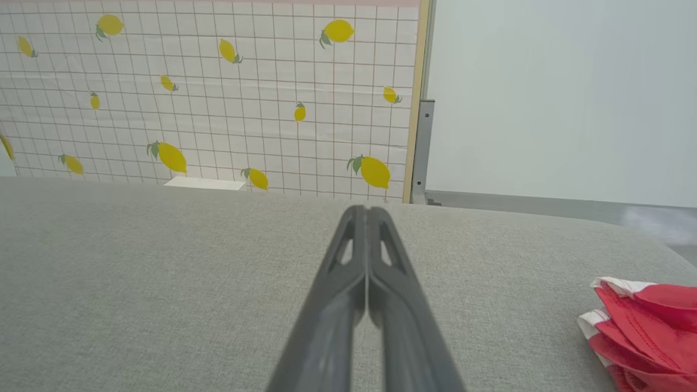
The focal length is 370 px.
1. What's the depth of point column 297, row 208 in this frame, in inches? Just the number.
18.7
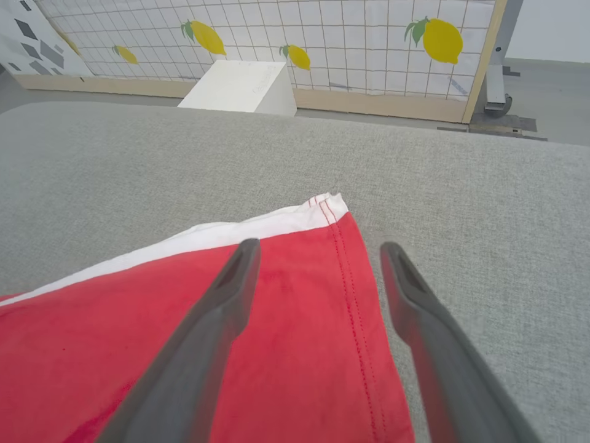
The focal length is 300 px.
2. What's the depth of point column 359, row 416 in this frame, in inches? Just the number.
5.7
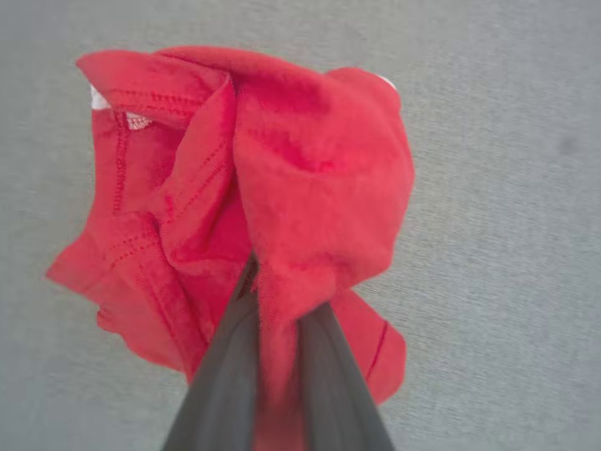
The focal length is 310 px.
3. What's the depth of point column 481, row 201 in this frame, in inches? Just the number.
8.3
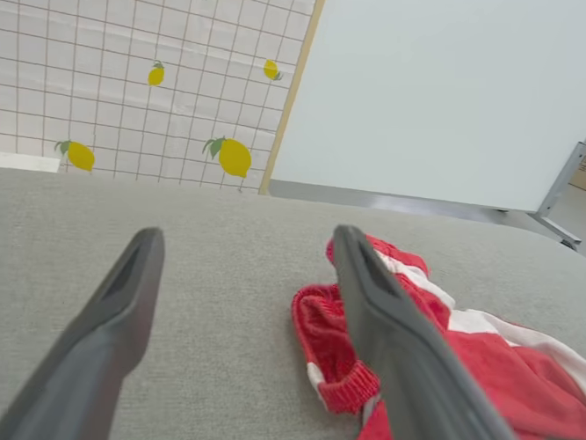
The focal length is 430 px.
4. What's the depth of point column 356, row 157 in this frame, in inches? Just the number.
49.6
